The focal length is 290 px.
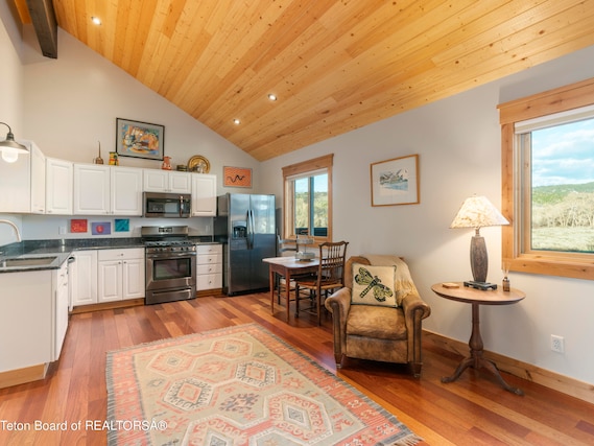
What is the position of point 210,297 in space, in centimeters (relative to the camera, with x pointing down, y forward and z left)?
(128, 504, 149)

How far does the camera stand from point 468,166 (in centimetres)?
282

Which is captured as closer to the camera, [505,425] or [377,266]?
[505,425]

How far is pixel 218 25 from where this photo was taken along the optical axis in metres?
3.11

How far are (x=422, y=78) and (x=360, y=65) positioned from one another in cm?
61

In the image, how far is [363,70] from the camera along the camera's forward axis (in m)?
3.02

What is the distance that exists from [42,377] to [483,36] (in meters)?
4.48

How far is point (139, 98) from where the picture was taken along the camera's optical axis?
198 inches

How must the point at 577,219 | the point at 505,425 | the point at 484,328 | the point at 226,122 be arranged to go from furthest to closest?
the point at 226,122
the point at 484,328
the point at 577,219
the point at 505,425

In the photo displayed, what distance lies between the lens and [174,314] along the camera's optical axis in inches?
160

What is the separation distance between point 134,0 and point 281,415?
432 centimetres

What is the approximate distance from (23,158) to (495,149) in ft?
15.2

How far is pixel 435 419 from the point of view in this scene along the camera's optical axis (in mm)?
1916

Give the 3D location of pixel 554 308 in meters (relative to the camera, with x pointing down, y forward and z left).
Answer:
(0.66, 2.31, -1.99)

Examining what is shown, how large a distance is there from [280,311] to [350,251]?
51.6 inches

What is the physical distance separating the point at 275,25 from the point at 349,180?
6.81 ft

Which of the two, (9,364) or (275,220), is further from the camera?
(275,220)

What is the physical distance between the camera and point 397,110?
3393mm

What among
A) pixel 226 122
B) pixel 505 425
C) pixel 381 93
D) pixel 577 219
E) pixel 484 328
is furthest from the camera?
pixel 226 122

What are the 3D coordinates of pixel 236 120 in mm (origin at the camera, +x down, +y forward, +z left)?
(-1733, 4976, 1030)

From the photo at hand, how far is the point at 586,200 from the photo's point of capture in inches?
89.0

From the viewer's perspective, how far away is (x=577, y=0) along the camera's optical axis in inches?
75.4

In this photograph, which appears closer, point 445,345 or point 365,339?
point 365,339
